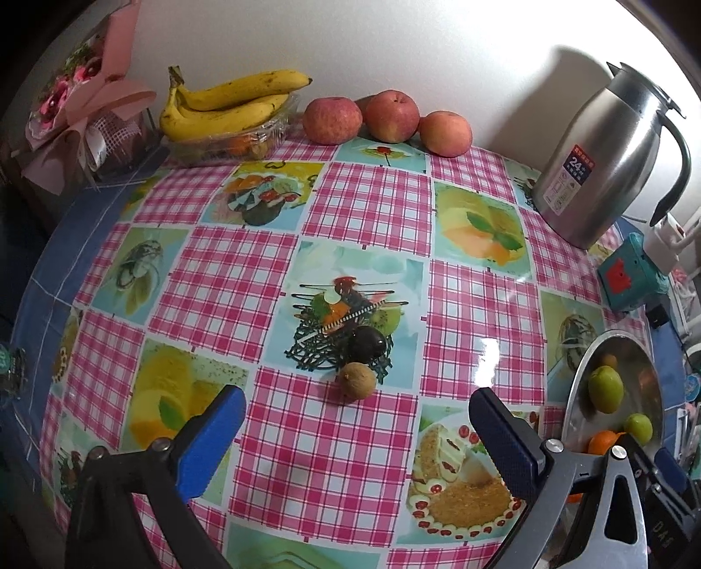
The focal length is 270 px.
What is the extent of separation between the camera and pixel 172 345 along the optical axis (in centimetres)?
19.5

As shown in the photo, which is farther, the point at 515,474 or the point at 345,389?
the point at 345,389

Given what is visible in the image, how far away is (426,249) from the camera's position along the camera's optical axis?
24.4 cm

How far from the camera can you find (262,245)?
0.785 feet

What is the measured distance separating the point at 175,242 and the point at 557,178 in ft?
1.507

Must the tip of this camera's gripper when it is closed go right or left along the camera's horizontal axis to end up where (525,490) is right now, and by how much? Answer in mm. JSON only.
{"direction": "right", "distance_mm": 53}

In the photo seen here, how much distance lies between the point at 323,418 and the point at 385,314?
0.094 meters

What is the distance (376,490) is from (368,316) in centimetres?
13.5

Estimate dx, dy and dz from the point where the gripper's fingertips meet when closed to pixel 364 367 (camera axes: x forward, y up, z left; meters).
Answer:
(0.048, -0.005, -0.007)

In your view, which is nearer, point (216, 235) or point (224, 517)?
point (224, 517)

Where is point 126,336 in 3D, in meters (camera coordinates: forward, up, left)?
(0.193, -0.028, 0.225)

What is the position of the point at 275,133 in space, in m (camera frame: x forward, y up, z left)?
(0.276, 0.220, 0.100)

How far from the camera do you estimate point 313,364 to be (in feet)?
0.648

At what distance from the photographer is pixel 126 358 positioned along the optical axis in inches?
7.29

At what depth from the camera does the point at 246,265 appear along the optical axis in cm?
23.0

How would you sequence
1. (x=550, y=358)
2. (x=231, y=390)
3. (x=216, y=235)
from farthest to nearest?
(x=216, y=235) > (x=550, y=358) > (x=231, y=390)

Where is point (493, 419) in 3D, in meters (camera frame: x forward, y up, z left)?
(0.084, -0.041, -0.051)

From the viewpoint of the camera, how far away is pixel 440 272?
0.236 metres

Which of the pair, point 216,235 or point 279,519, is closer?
point 279,519

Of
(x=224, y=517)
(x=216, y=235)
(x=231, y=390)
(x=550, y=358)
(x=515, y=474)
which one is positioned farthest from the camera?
(x=216, y=235)

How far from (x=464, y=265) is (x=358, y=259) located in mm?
101

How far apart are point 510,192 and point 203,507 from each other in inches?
18.91

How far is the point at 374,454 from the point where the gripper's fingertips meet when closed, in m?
0.081

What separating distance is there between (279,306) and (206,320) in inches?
2.64

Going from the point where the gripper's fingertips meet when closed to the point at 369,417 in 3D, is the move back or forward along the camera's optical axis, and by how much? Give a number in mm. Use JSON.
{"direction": "forward", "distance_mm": 53}

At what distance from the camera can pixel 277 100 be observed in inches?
10.82

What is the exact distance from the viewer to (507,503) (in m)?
0.151
